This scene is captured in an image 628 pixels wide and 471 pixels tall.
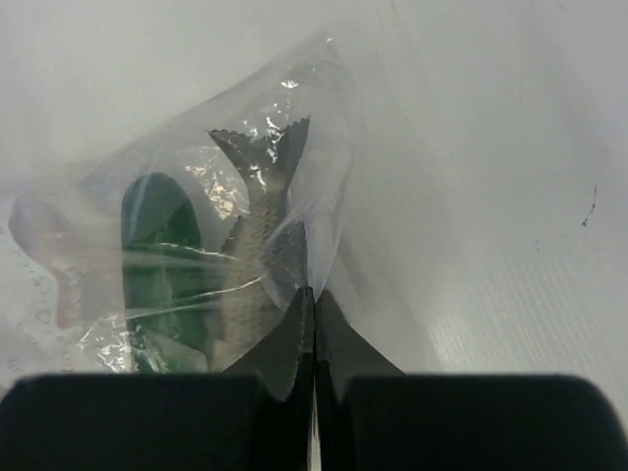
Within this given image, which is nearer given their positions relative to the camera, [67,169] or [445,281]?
[445,281]

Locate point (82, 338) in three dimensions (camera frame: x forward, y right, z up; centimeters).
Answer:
(28.2, -15.1, -6.7)

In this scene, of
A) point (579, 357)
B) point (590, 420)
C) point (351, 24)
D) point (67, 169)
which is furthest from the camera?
point (67, 169)

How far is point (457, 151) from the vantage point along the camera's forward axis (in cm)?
25.2

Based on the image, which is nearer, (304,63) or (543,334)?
(543,334)

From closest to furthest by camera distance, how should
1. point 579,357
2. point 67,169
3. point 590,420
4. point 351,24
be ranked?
point 590,420
point 579,357
point 351,24
point 67,169

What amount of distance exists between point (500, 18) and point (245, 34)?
0.157 m

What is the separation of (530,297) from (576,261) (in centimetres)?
3.1

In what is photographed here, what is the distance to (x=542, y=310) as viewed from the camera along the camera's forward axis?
9.32 inches

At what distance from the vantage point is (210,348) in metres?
0.246

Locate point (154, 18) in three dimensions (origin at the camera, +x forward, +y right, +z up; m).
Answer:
(0.299, -0.109, 0.148)

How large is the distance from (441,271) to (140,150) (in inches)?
8.18

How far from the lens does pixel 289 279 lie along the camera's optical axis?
238 mm

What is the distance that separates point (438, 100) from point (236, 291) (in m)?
0.163

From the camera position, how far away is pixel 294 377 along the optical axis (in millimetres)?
78

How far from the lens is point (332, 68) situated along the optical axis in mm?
271

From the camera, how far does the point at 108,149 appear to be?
0.975 feet

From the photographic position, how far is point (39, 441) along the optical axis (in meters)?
0.031

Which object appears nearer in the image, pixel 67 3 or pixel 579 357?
pixel 579 357

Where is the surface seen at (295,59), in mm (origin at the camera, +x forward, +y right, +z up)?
(276, -11, 111)

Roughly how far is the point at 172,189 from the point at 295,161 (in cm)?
8.0

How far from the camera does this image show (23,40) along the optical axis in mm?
318

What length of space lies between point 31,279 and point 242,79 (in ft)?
0.648
